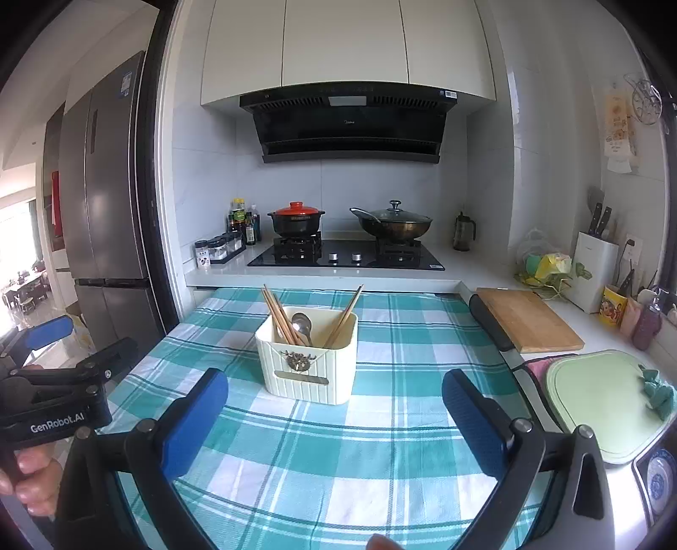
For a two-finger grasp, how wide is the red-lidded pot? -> 207 millimeters
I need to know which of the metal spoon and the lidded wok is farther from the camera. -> The lidded wok
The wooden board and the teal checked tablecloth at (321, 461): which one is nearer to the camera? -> The teal checked tablecloth
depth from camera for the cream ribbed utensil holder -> 397 millimeters
